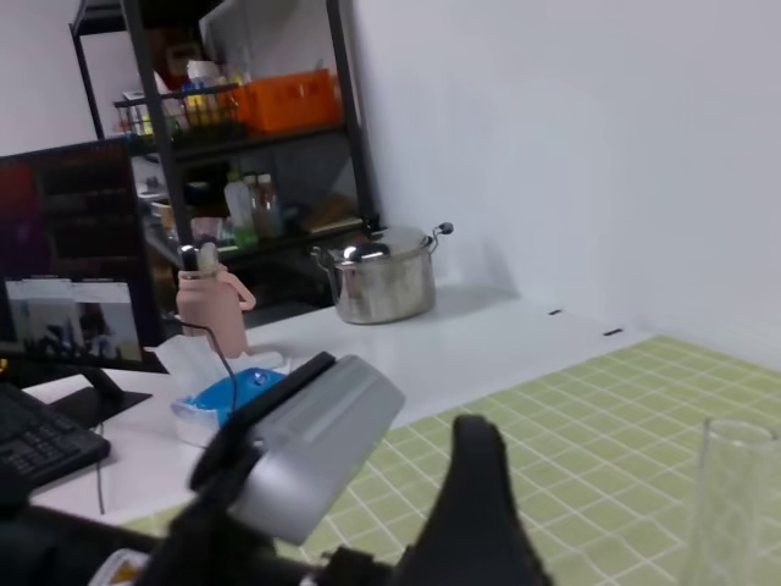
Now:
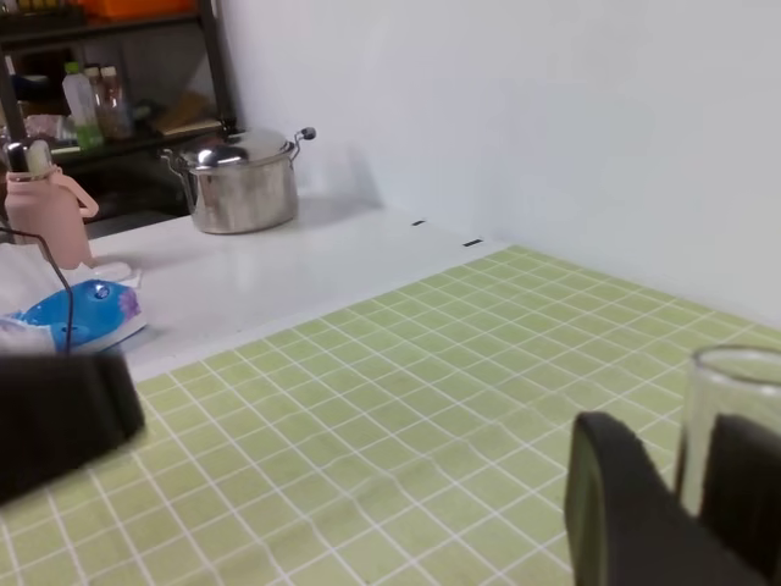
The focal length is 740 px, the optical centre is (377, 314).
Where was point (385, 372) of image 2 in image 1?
[529, 463]
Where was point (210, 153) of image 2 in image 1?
[355, 249]
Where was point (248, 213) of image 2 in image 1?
[388, 303]
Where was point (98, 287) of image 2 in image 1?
[257, 374]
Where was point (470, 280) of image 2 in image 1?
[613, 370]
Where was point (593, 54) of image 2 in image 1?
[736, 147]
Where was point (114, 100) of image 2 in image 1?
[268, 203]
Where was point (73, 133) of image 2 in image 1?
[231, 234]
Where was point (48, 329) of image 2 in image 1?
[214, 412]
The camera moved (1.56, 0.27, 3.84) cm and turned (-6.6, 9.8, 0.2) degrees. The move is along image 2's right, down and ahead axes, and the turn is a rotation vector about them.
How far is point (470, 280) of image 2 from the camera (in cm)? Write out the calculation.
Same point in image 1: (613, 370)
Lens distortion: small
With the camera's turn undone = (613, 370) rotated by (6.6, -9.8, -0.2) degrees = (479, 283)
Parallax in x = 479 − 470 = 9 px, too small to triangulate
Estimated depth ≈ 100.4 cm
